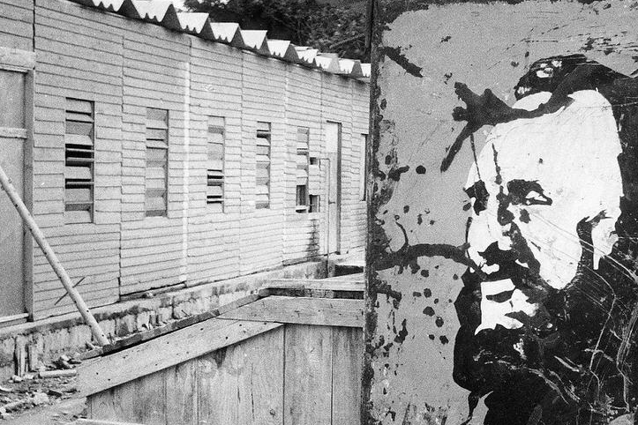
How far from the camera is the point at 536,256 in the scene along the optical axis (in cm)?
330

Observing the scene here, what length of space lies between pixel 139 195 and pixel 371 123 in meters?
10.2

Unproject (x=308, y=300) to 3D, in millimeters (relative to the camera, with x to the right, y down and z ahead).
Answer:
(-45, 403, 4171)

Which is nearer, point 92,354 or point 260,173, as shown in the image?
point 92,354

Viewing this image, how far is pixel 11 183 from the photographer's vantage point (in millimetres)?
10290

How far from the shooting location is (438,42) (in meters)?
3.52

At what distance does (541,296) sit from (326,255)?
1666 cm

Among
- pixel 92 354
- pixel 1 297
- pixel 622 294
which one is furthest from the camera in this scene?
pixel 1 297

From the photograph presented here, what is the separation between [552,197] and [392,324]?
2.69ft

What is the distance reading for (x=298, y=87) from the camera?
717 inches

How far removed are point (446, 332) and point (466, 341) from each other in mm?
85

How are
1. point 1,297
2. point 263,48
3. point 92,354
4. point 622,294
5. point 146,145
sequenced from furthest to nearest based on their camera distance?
point 263,48 > point 146,145 > point 1,297 > point 92,354 > point 622,294

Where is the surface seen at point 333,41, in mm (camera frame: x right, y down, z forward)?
(530, -5965, 31922)

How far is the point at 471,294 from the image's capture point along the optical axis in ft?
11.2

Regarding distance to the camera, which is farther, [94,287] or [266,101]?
[266,101]

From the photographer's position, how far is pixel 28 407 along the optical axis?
9.57 m

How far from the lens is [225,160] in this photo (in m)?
15.7

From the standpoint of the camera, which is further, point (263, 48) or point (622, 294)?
point (263, 48)

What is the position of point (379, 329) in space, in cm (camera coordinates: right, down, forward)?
(24, 47, 361)

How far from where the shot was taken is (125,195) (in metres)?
13.2

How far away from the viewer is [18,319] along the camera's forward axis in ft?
36.6

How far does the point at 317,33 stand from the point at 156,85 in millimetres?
20416

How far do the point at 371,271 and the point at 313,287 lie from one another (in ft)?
4.17
